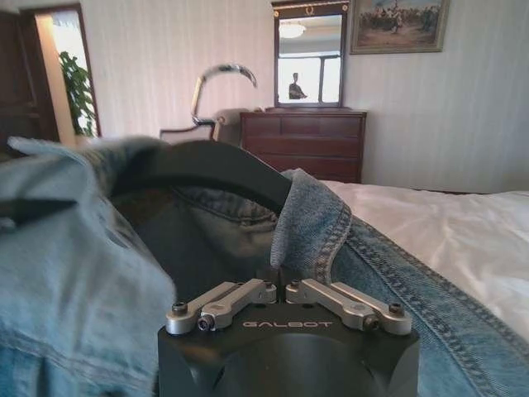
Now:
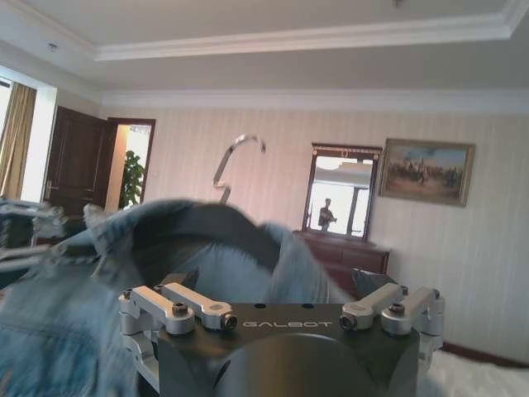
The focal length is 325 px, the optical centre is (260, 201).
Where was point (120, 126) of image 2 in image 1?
[39, 20]
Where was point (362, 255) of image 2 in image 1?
[339, 121]
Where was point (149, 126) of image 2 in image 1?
[75, 15]
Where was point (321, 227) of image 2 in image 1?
[292, 100]
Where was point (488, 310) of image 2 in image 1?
[461, 154]
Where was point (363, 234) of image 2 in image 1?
[338, 99]
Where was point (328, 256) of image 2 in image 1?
[306, 128]
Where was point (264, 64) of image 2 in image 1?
out of view
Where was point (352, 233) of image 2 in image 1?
[325, 102]
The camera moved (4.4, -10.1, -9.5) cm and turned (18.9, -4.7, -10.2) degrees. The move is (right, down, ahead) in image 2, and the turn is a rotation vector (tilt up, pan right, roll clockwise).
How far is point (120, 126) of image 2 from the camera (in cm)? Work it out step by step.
In image 1: (39, 20)
Lens distortion: small
With the camera's turn undone = (39, 20) rotated by (-18.9, 4.7, 10.2) degrees = (120, 120)
Disparity in y = 120 - 126 = -6 px, too small to triangulate
Depth ≈ 491.8 cm
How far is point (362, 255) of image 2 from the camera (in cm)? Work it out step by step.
In image 1: (339, 121)
Lens distortion: small
With the camera's turn undone = (339, 121) rotated by (-18.9, 4.7, 10.2) degrees = (370, 246)
Disparity in y = 246 - 255 = -9 px, too small to triangulate
Depth ≈ 294.6 cm
